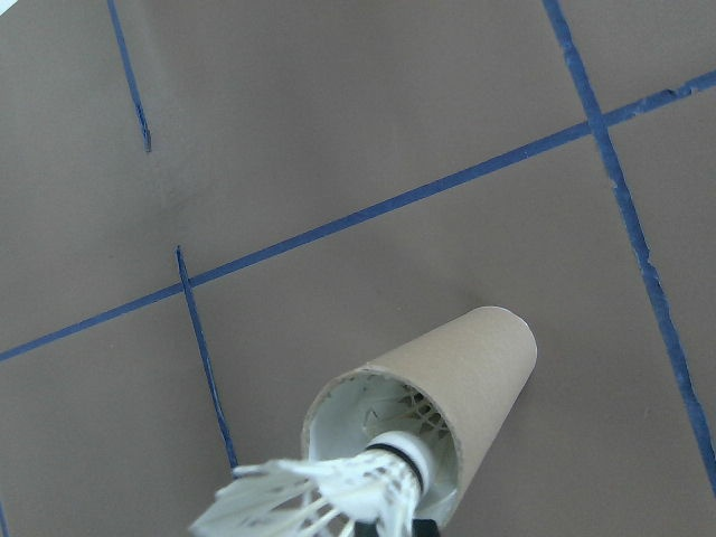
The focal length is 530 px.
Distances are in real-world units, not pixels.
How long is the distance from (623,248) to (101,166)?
0.520 metres

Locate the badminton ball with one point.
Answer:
(336,492)

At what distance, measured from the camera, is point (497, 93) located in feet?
1.304

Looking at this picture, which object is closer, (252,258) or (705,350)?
(705,350)

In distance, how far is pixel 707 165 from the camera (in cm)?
34.3

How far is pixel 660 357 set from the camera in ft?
1.178

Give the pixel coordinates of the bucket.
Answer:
(471,358)

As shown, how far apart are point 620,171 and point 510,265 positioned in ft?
0.323

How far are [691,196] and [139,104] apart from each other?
508mm

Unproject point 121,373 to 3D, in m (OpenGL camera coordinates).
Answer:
(-0.257, -0.103, -0.574)

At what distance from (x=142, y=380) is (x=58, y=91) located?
34.3 cm

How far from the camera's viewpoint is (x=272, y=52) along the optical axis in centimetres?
47.9

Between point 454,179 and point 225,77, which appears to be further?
point 225,77

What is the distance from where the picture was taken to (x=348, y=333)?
1.502 feet

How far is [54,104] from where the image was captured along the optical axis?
60.2 cm

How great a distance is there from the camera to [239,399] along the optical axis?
0.509 m

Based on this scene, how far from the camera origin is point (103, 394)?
23.10 inches

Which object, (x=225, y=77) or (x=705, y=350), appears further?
(x=225, y=77)

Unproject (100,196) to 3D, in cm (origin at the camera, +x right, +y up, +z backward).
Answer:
(-28.2, 9.0, -57.7)
